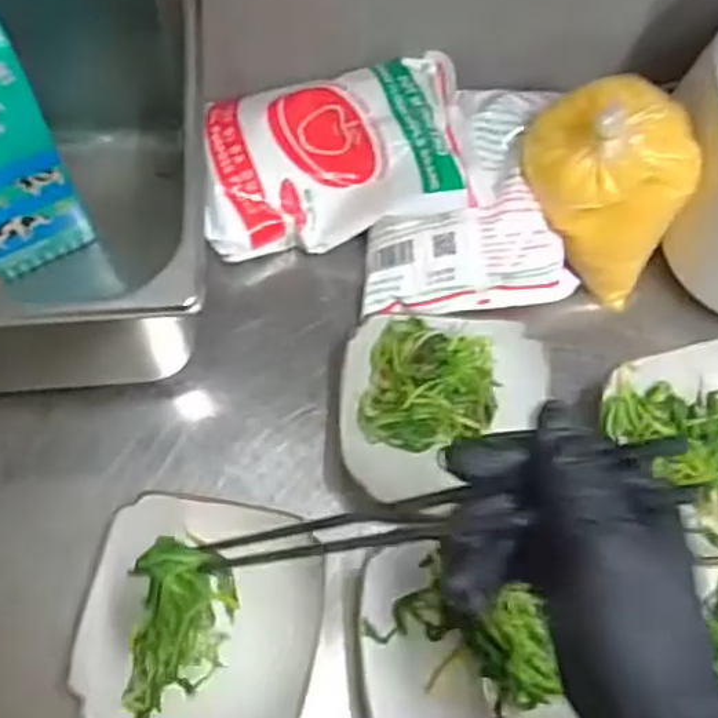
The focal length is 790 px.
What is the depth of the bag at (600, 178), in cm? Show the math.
Opposite edges: (537, 114), (631, 294)
Real span ~ 14.2 cm
Span in the image = sqrt((631 - 537)**2 + (294 - 114)**2) = 203 px
Depth = focal length * real span / span in the image = 790 * 14.2 / 203 = 55.3 cm
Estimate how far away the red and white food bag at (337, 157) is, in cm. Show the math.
Opposite edges: (206, 191), (459, 131)
Real span ~ 19.5 cm
Span in the image = sqrt((459 - 206)**2 + (191 - 131)**2) = 260 px
Depth = focal length * real span / span in the image = 790 * 19.5 / 260 = 59.2 cm
